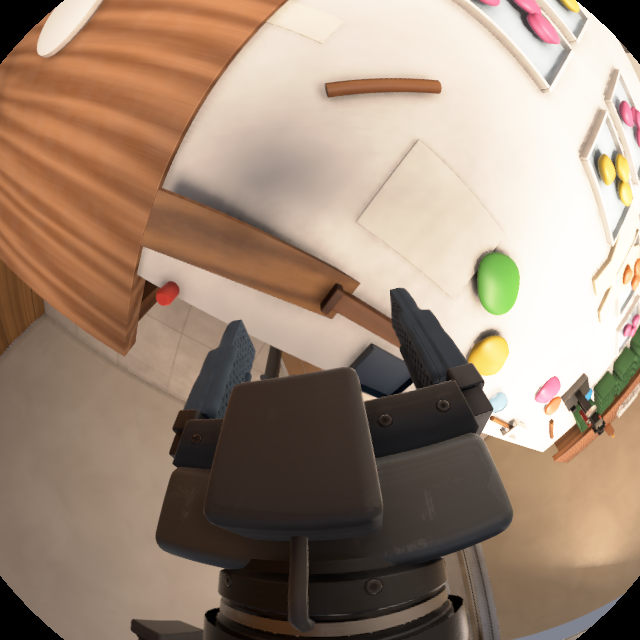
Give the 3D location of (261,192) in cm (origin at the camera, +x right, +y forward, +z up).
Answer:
(-7.1, 26.8, 15.5)

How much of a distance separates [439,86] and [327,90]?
0.137 metres

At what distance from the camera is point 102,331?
1.168ft

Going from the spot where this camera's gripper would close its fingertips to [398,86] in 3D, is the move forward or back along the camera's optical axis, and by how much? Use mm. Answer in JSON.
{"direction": "forward", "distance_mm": 23}

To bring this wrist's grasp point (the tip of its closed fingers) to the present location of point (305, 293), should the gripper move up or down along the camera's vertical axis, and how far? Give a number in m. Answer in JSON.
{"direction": "up", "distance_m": 0.037}

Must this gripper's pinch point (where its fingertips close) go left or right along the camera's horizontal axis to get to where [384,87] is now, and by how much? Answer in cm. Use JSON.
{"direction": "right", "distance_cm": 7.4}

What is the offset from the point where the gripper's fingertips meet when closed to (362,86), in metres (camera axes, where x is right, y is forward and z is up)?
(0.048, 0.025, 0.260)

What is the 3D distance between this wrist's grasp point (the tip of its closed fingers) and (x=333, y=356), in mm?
259

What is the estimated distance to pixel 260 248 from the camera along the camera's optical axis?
27.1 centimetres

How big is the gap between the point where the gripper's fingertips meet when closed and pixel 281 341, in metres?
0.241

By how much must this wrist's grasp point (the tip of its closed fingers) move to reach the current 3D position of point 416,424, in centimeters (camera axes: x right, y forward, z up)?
(2.8, -9.8, -2.7)

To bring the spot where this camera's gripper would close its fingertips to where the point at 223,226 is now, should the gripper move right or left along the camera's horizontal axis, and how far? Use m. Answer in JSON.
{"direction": "left", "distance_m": 0.104}

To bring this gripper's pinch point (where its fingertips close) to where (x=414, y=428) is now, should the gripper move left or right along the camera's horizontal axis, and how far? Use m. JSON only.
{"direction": "right", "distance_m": 0.027}

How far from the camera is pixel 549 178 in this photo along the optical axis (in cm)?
23.3

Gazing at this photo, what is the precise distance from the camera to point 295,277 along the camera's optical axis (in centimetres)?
30.7

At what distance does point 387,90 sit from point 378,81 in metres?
0.016

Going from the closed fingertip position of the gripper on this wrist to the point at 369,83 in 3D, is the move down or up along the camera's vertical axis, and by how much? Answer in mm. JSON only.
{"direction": "up", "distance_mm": 264}

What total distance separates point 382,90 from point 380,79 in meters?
0.015

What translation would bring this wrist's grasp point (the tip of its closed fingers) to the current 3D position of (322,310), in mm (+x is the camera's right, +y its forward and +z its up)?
(4, 168, 14)

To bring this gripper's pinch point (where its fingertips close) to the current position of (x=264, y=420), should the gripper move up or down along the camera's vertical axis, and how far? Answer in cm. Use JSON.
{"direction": "down", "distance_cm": 1.9}
